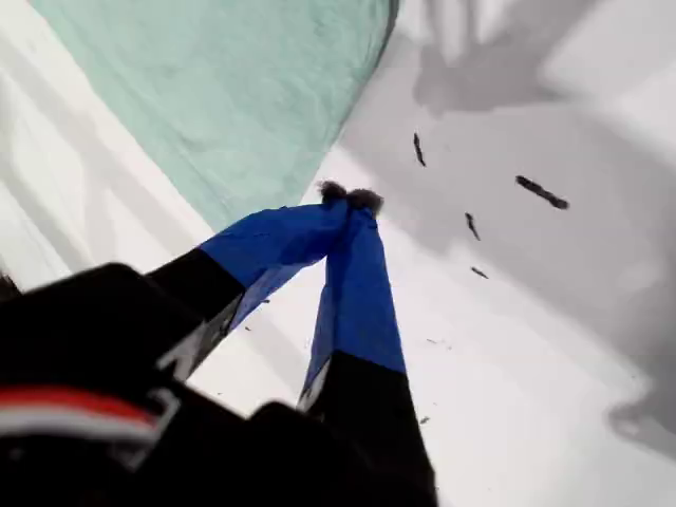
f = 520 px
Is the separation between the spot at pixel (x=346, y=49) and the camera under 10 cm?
No.
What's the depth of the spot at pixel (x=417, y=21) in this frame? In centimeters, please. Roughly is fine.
Maybe 19 cm.
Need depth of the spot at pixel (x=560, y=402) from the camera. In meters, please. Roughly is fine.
Around 0.21 m.
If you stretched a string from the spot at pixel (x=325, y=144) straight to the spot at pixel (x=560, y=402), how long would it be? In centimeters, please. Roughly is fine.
~15 cm
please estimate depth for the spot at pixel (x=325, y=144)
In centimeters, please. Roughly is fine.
Estimated at 24 cm.
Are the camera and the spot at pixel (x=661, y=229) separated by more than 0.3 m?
No.
